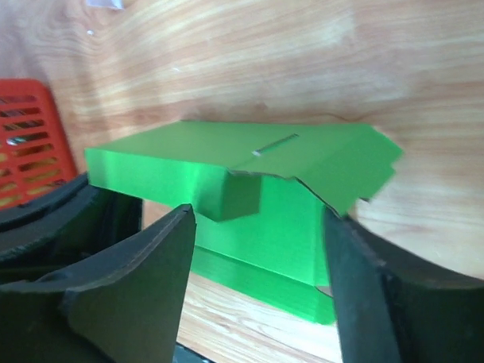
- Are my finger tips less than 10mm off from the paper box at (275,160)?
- No.
